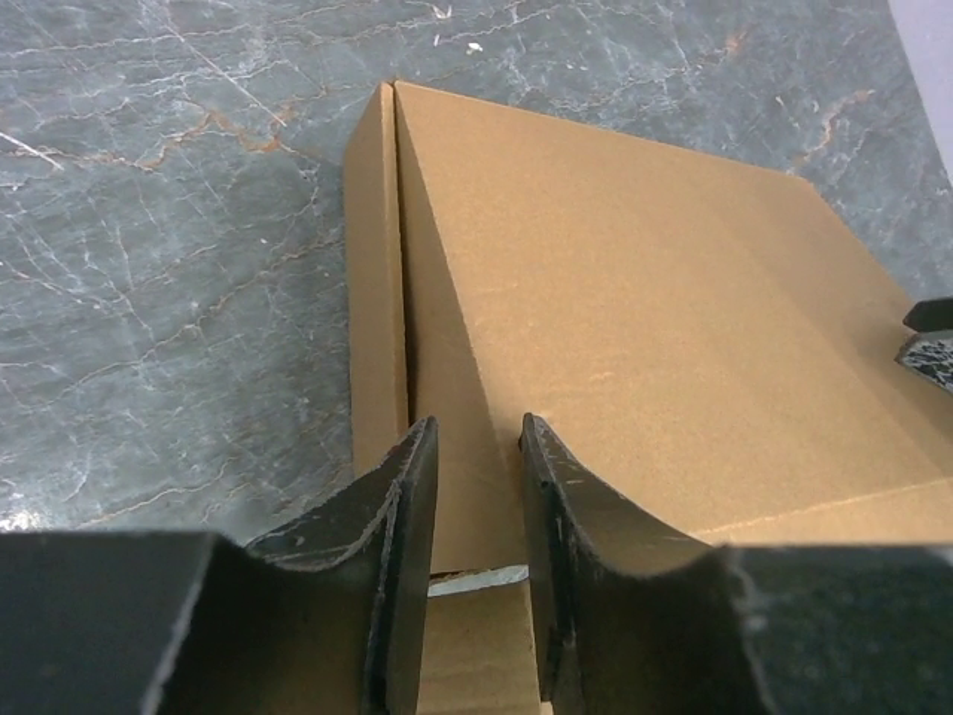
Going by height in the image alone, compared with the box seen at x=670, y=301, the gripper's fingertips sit lower.
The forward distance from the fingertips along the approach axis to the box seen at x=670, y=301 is 7.0 centimeters.
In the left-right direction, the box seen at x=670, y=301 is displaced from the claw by 6.9 centimeters to the right.
